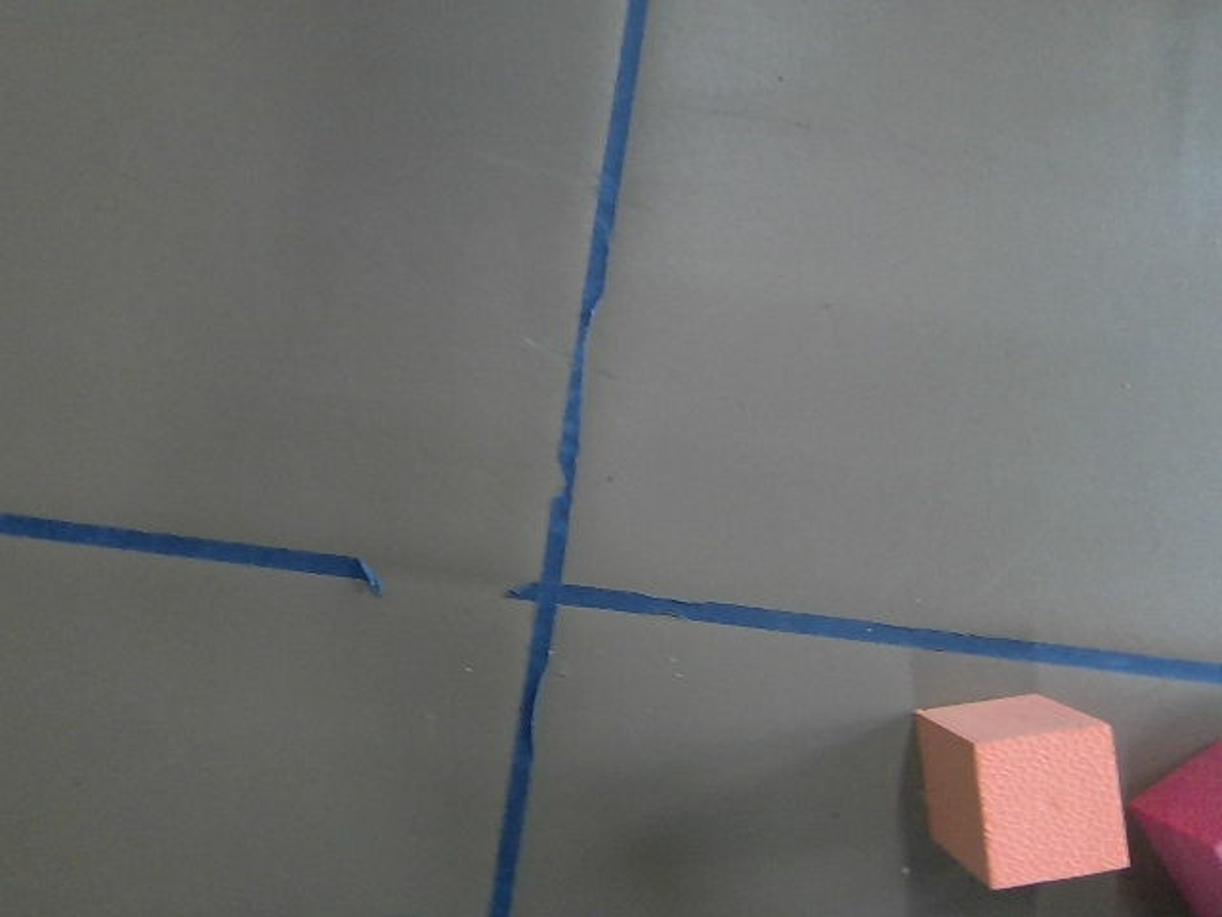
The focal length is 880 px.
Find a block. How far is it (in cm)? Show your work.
Position in the image: (1024, 807)
Opposite edges: (926, 803), (1117, 777)
Span in the image = √((1117 - 926)² + (803 - 777)²) = 193 px
Physical span ≈ 8.3 cm
Depth = focal length × physical span / span in the image = 880 × 8.3 / 193 = 37.8 cm
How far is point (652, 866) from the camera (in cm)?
41.1
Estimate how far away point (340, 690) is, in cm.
40.9
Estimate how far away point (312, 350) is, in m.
0.417
